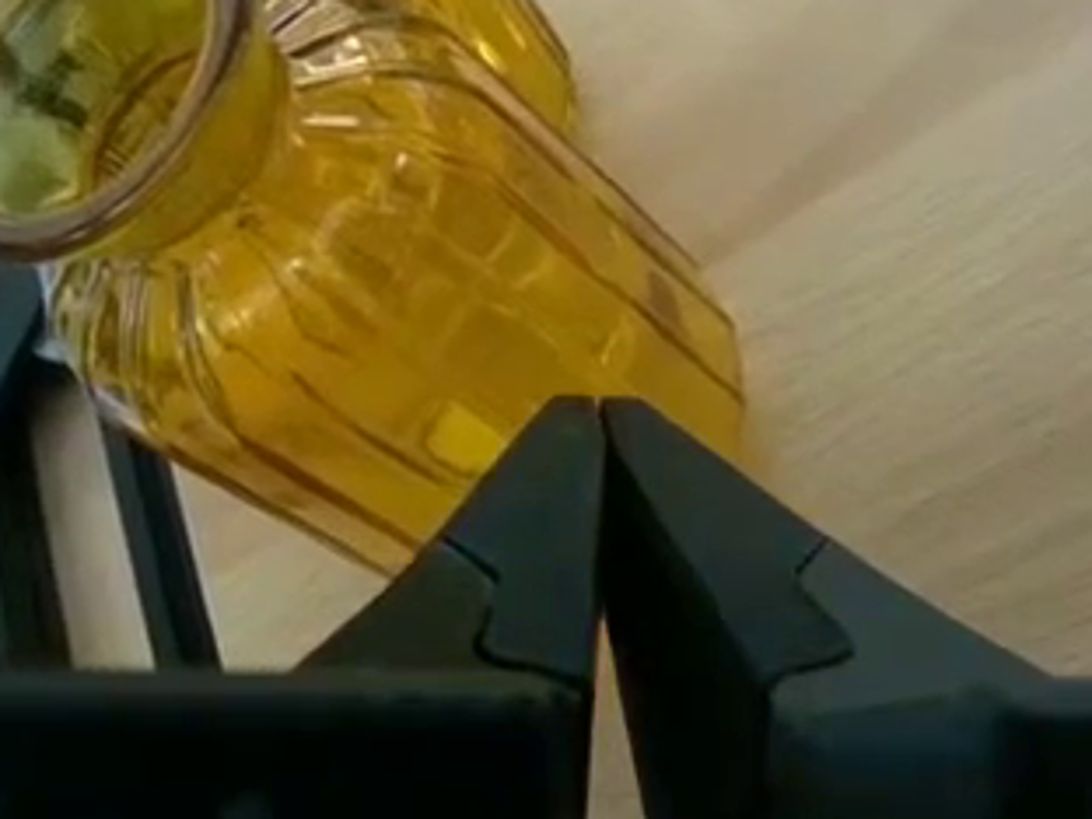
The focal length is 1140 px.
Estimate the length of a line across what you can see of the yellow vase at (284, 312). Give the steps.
True size ≈ 5.3 cm
Edges: (161, 446), (496, 83)
Size in the image = √((496 - 161)² + (446 - 83)²) = 494 px
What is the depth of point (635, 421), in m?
0.10
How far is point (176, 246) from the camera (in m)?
0.11
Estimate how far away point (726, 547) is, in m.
0.07
